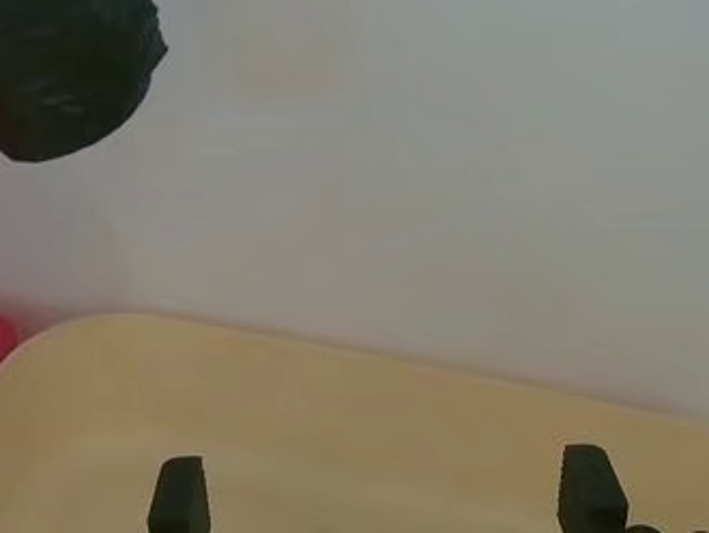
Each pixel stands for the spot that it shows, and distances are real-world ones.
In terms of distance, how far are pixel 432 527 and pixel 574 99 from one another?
7.80 inches

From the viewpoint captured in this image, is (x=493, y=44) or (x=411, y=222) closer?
(x=493, y=44)

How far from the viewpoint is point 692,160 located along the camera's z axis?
31.7 centimetres

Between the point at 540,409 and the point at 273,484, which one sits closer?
the point at 540,409

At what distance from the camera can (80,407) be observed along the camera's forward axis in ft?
1.288

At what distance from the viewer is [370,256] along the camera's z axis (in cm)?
35.5

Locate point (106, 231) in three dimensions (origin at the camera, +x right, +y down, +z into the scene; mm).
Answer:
(-110, -16, 375)

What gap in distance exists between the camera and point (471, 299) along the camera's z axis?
356 millimetres

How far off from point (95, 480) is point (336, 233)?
16.4 cm

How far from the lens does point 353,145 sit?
33.1 centimetres

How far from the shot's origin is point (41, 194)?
1.219ft

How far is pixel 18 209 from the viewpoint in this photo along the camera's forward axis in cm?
37.9

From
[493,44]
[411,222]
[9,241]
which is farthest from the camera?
[9,241]

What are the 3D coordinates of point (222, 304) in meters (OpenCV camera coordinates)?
(-0.060, 0.017, 0.384)

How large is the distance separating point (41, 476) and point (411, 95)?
0.235 meters

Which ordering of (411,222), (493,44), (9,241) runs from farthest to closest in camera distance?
(9,241), (411,222), (493,44)

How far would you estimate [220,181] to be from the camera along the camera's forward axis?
0.351 m

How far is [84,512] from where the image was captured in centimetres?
37.5

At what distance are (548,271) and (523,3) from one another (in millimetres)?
106

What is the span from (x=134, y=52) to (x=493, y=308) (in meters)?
0.211

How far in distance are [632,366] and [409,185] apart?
125mm

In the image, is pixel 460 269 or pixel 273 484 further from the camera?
pixel 273 484

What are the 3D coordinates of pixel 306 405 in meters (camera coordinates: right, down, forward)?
(-0.022, 0.063, 0.383)
